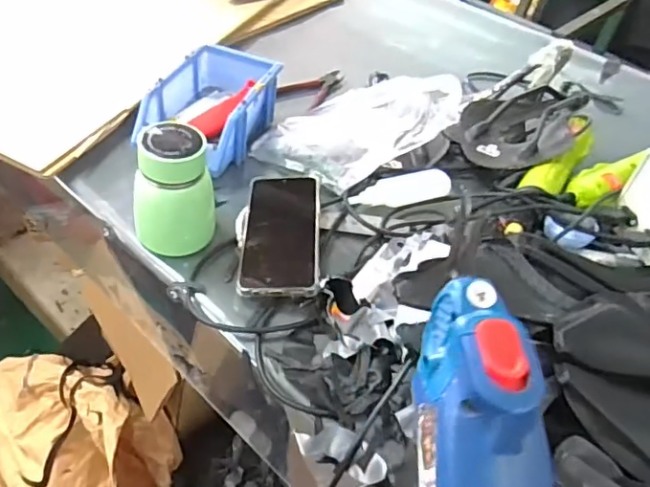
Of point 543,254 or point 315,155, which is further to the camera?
point 315,155

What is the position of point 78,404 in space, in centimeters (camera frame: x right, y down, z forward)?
(-43.1, 28.2, 90.9)

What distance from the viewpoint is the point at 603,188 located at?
0.656m

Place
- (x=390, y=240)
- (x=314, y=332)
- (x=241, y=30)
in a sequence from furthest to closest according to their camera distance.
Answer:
(x=241, y=30), (x=390, y=240), (x=314, y=332)

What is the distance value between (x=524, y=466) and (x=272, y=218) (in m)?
0.419

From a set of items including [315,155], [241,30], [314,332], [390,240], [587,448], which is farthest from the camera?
[241,30]

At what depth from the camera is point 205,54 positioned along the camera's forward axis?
0.724m

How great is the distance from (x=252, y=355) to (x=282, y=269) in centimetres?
8.9

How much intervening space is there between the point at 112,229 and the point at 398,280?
310mm

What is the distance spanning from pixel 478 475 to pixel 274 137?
543 millimetres

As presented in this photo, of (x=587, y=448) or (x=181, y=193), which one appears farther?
(x=181, y=193)

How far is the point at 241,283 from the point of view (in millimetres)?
523

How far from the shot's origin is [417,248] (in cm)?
57.4

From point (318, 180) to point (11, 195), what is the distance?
122.8 centimetres

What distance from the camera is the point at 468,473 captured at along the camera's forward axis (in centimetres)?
19.4

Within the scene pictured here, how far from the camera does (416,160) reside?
27.93 inches

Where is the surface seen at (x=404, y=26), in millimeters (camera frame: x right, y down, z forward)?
(133, -386, 1021)

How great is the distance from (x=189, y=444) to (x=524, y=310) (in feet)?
2.346

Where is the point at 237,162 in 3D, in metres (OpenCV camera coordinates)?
(-0.108, -0.099, 0.663)

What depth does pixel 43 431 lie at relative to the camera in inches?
39.14

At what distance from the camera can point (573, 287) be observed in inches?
21.16

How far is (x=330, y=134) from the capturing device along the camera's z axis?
2.191ft

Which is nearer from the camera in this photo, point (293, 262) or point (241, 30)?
point (293, 262)
